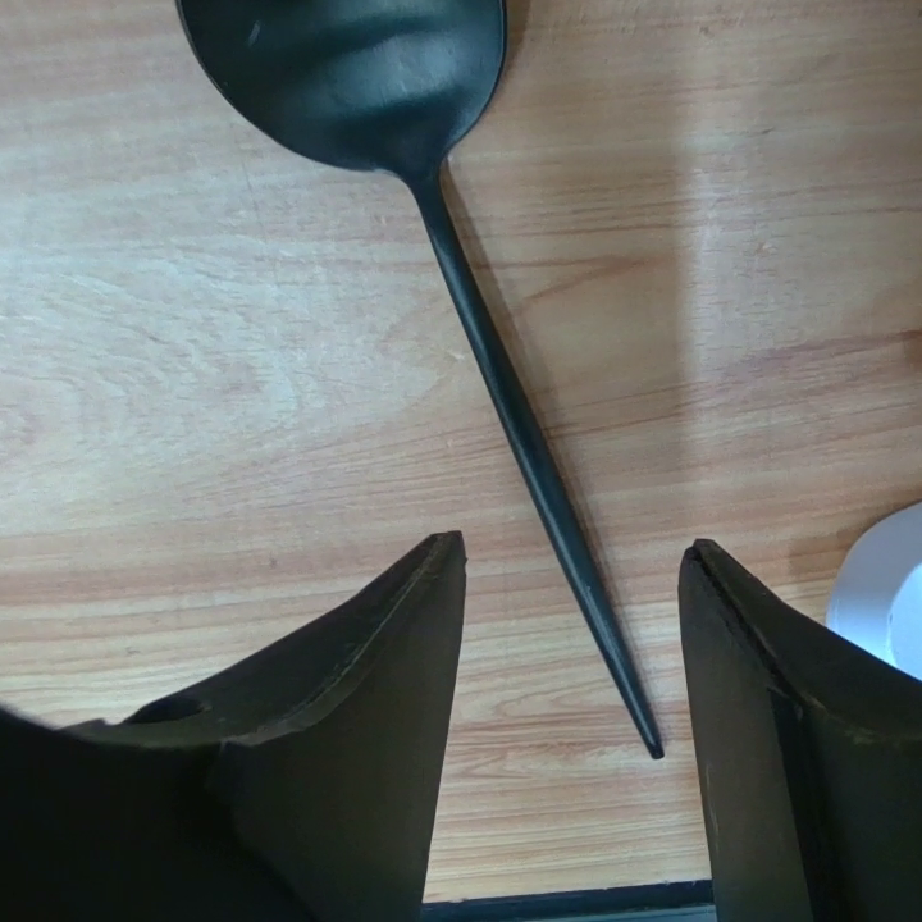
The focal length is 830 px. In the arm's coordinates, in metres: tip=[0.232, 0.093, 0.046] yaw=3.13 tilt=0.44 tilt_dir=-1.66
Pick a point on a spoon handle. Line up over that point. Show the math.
Spoon handle: at (521, 427)
Where the gripper would land: (564, 471)
Offset right in the picture ≈ -0.009 m
Offset up in the picture ≈ 0.011 m
Picture right, in the arm's axes = (cos(yaw), sin(yaw)) = (cos(3.13), sin(3.13)) = (-1.000, 0.012)
Picture up, in the arm's axes = (-sin(yaw), cos(yaw)) = (-0.012, -1.000)
Move = offset right * picture right + offset up * picture up = -0.009 * (-1.000, 0.012) + 0.011 * (-0.012, -1.000) = (0.009, -0.011) m
New position = tip + move = (0.232, 0.093) + (0.009, -0.011) = (0.241, 0.082) m
Distance to move = sqrt(0.009^2 + (-0.011)^2) = 0.014 m
Lined up before moving (within 0.02 m)? 0.014 < 0.02, so yes
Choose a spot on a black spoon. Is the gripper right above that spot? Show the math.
Black spoon: at (361, 78)
Where the gripper would land: (564, 471)
Offset right in the picture ≈ -0.034 m
Offset up in the picture ≈ 0.079 m
Picture right, in the arm's axes = (cos(yaw), sin(yaw)) = (cos(3.13), sin(3.13)) = (-1.000, 0.012)
Picture up, in the arm's axes = (-sin(yaw), cos(yaw)) = (-0.012, -1.000)
Move = offset right * picture right + offset up * picture up = -0.034 * (-1.000, 0.012) + 0.079 * (-0.012, -1.000) = (0.033, -0.079) m
New position = tip + move = (0.232, 0.093) + (0.033, -0.079) = (0.265, 0.014) m
Distance to move = sqrt(0.033^2 + (-0.079)^2) = 0.086 m
Lined up (within 0.02 m)? 0.086 >= 0.02, so no
